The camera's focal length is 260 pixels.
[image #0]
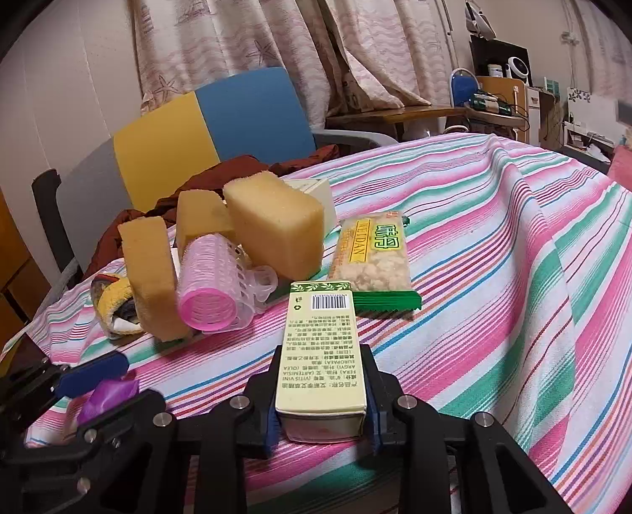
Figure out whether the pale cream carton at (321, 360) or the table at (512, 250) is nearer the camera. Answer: The pale cream carton.
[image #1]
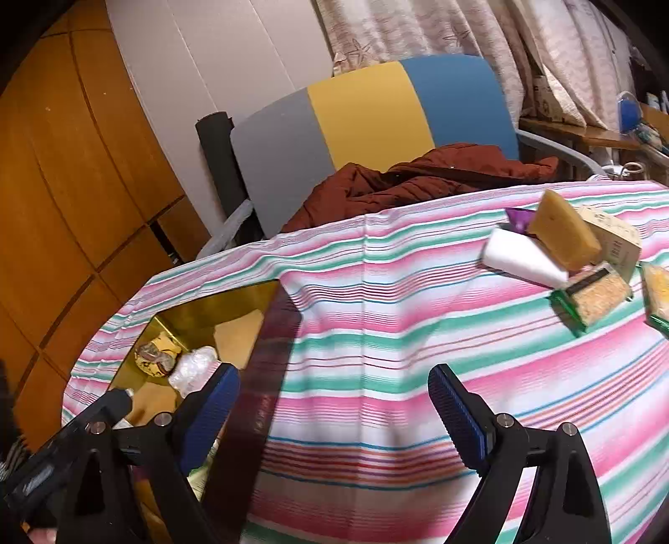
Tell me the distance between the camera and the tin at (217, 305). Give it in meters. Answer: About 0.312 m.
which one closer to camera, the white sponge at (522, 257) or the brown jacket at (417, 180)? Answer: The white sponge.
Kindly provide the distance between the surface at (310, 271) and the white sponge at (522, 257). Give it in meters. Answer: About 0.259 m.
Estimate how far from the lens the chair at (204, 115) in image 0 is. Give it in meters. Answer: About 0.808 m.
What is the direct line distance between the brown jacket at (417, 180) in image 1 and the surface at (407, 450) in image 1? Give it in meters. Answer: About 0.500 m.
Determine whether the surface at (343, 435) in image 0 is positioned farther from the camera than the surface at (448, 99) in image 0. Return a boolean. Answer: False
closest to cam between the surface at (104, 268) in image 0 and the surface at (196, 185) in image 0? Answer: The surface at (104, 268) in image 0.
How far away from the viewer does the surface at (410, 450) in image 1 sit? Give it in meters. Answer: About 0.144 m.
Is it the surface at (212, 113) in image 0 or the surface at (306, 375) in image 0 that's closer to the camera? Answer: The surface at (306, 375) in image 0.
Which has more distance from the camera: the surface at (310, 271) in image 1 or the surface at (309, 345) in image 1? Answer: The surface at (310, 271) in image 1.
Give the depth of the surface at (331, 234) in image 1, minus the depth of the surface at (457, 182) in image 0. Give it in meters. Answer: 0.135 m.
